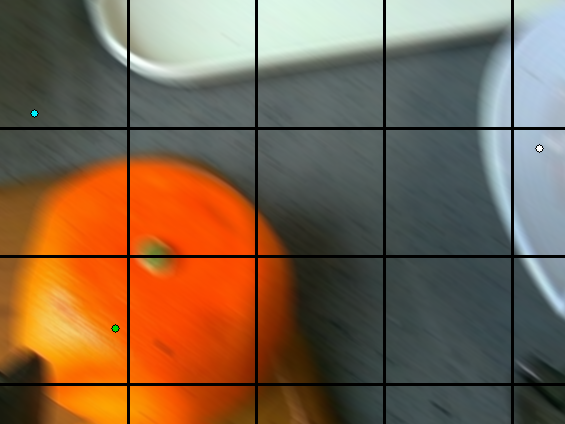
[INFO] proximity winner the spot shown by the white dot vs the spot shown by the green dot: the spot shown by the green dot
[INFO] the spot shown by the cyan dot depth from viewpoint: 22.0 cm
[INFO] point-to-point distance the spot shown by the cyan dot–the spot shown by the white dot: 19.9 cm
